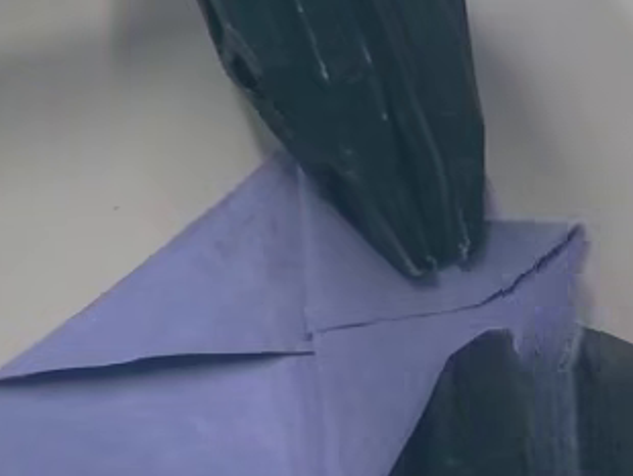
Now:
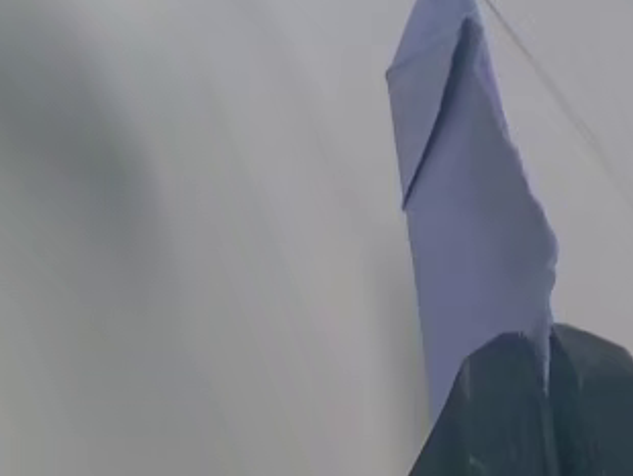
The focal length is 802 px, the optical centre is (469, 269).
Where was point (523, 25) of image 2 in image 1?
out of view
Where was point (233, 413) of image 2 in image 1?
out of view
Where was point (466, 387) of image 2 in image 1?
on the gripper
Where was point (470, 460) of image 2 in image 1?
on the gripper
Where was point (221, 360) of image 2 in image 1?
out of view
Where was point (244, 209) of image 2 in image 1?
out of view
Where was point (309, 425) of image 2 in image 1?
out of view
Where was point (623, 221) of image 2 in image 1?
out of view
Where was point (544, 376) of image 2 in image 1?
on the gripper
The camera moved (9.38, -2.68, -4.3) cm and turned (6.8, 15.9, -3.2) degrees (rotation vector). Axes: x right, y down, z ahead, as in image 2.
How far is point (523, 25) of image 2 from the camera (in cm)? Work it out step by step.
Same point in image 1: out of view, so can't triangulate
Depth by eye: about 42.1 cm
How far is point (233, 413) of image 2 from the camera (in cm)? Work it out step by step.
Same point in image 1: out of view, so can't triangulate
Depth by eye: about 19.4 cm
